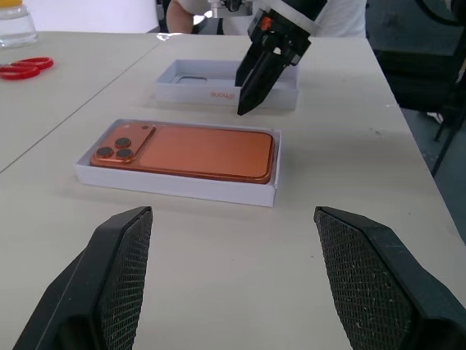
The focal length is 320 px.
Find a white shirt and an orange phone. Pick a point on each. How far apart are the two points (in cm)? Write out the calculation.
White shirt: pixel (343, 18), depth ≈ 83.0 cm
Orange phone: pixel (217, 154), depth ≈ 28.6 cm
Offset across the image ≈ 54.4 cm
Depth offset = 83.0 - 28.6 = 54.4 cm
Distance = √(offset across the image² + depth offset²) = √(54.4² + 54.4²) = 76.9 cm
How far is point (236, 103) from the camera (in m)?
0.403
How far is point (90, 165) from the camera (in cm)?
29.3
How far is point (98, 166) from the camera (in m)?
0.290
